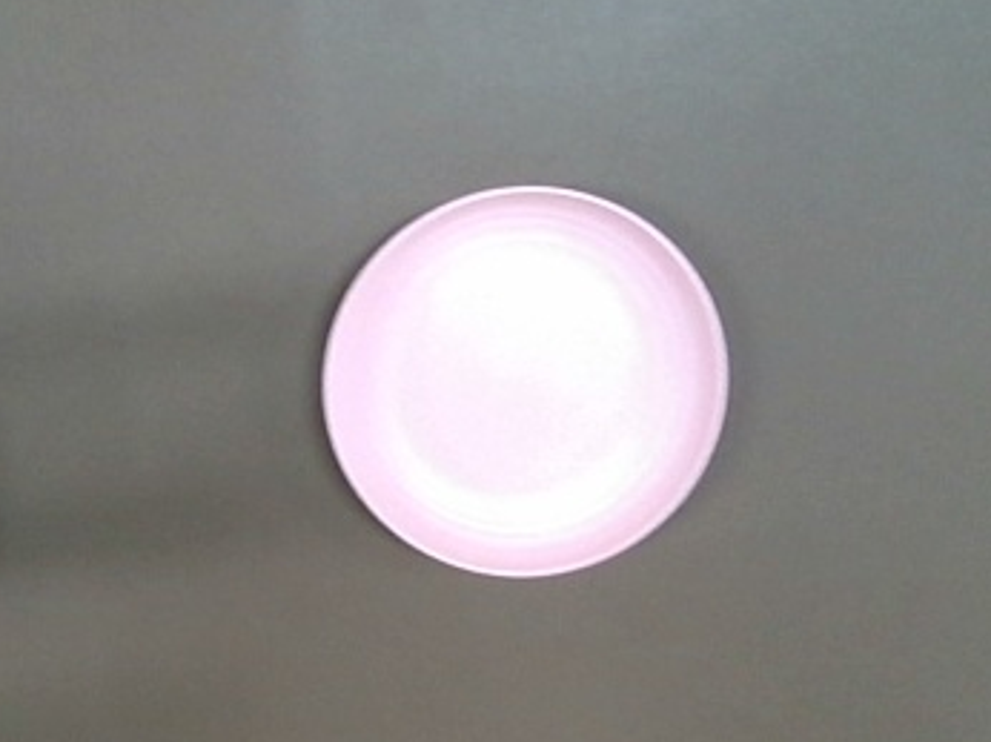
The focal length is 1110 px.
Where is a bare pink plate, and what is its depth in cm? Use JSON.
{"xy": [528, 356], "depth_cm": 56.0}
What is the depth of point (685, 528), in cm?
58.4
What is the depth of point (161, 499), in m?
0.585
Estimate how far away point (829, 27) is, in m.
0.527
